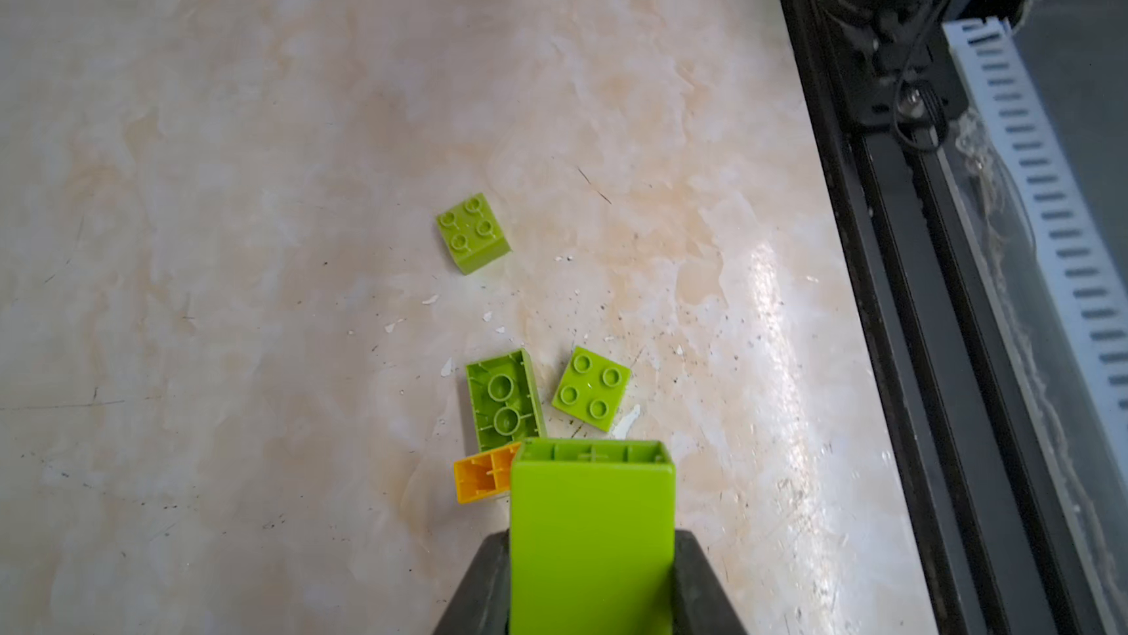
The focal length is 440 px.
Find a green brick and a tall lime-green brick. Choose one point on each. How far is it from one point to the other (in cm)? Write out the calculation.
Green brick: pixel (592, 383), depth: about 22.4 cm
Tall lime-green brick: pixel (470, 230), depth: about 25.4 cm
Gap in the image plane: about 10.5 cm
Depth gap = 25.4 - 22.4 = 3.0 cm
Straight-line distance = sqrt(gap in the image plane^2 + depth gap^2) = sqrt(10.5^2 + 3.0^2) = 10.9 cm
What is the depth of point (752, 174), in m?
0.274
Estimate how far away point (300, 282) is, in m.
0.273
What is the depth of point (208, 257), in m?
0.283
